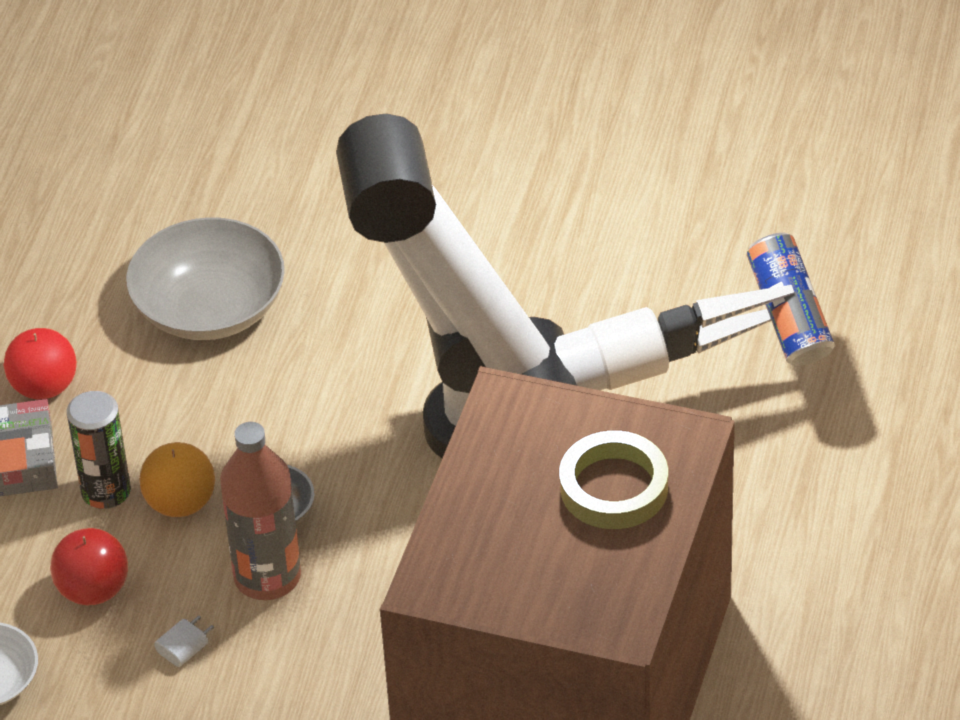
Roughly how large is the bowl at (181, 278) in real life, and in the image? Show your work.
Physical span ≈ 17.0 cm
Opposite edges: (127, 278), (282, 278)
Span in the image = 282 - 127 = 155 px
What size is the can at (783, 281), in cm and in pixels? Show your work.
Physical span ≈ 13.9 cm
Opposite edges: (767, 236), (813, 361)
Span in the image = √((813 - 767)² + (361 - 236)²) = 133 px
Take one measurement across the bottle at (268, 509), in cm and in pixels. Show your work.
Physical span ≈ 6.8 cm
Opposite edges: (225, 515), (293, 506)
Span in the image = √((293 - 225)² + (515 - 506)²) = 69 px
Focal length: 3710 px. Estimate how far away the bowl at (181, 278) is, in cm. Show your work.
Distance from the camera = focal length × physical span / span in the image = 3710 × 17.0 / 155 = 406.9 cm
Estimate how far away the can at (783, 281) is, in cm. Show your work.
Distance from the camera = focal length × physical span / span in the image = 3710 × 13.9 / 133 = 387.7 cm
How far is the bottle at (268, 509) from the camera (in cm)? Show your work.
Distance from the camera = focal length × physical span / span in the image = 3710 × 6.8 / 69 = 365.6 cm
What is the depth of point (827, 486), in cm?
387.5
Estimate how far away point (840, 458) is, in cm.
390.1
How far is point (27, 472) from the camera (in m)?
3.887
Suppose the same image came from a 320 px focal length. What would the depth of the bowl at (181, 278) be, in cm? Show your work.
Distance from the camera = focal length × physical span / span in the image = 320 × 17.0 / 155 = 35.1 cm
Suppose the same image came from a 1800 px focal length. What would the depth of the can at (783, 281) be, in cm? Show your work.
Distance from the camera = focal length × physical span / span in the image = 1800 × 13.9 / 133 = 188.1 cm
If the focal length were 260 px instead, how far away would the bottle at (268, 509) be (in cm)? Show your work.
Distance from the camera = focal length × physical span / span in the image = 260 × 6.8 / 69 = 25.6 cm
